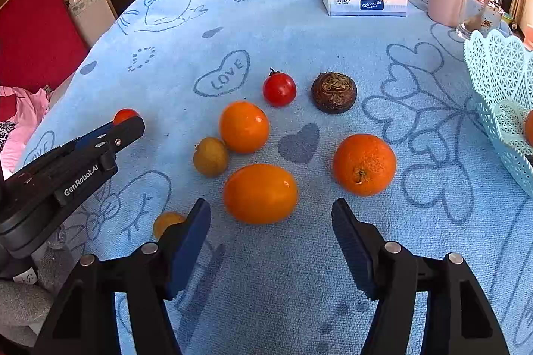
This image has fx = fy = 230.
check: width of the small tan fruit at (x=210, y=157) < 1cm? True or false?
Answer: False.
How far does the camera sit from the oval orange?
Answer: Looks like 12.2cm.
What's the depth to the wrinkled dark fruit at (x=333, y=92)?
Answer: Looks like 17.2cm.
